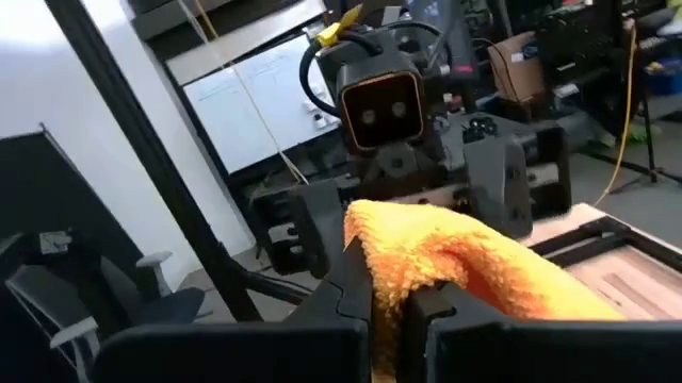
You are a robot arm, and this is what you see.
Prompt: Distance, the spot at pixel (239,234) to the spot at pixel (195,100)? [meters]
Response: 1.5 m

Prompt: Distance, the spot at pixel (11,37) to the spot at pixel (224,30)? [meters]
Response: 1.6 m

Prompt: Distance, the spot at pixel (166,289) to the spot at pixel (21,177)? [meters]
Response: 1.1 m

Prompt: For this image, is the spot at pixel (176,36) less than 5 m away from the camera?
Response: yes

